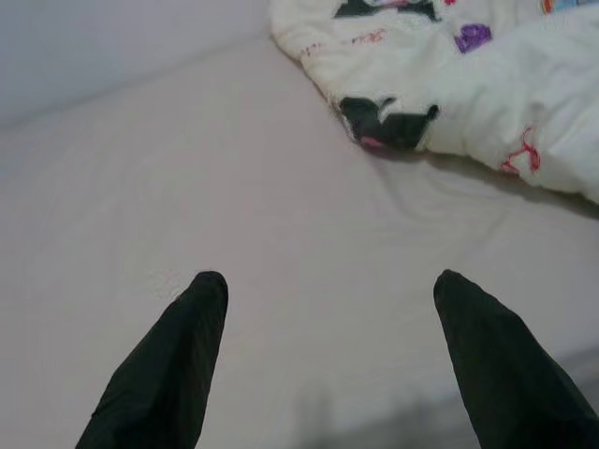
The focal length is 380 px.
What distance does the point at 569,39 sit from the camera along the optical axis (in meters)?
0.36

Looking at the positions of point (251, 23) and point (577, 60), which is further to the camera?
point (251, 23)

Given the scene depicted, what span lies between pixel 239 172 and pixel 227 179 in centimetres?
1.9

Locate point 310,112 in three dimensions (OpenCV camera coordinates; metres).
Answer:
(0.014, -0.180, 0.609)

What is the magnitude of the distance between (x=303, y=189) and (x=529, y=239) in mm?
267

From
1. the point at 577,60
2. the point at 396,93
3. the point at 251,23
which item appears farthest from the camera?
the point at 251,23

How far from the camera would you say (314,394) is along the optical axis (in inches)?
13.63

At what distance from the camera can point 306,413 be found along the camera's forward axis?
33.8cm

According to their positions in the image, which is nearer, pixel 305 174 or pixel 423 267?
pixel 423 267

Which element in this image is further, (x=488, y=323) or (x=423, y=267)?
(x=423, y=267)

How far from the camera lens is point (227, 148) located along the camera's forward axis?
0.61m

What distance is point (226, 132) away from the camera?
645 millimetres

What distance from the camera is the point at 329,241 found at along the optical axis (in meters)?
0.44

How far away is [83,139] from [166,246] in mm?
438

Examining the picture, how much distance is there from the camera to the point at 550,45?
1.207 ft

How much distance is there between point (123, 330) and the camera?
0.44m

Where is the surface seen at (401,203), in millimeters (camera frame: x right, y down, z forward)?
(118, -25, 449)

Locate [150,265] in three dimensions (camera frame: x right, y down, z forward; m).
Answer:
(-0.197, 0.053, 0.494)

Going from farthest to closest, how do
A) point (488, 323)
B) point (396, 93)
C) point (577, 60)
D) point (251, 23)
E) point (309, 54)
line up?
point (251, 23), point (309, 54), point (396, 93), point (577, 60), point (488, 323)

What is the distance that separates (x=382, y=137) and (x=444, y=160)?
8.3cm

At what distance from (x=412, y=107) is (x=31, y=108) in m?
0.89

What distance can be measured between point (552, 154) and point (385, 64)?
25.9cm

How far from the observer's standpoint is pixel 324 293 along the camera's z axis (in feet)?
1.32
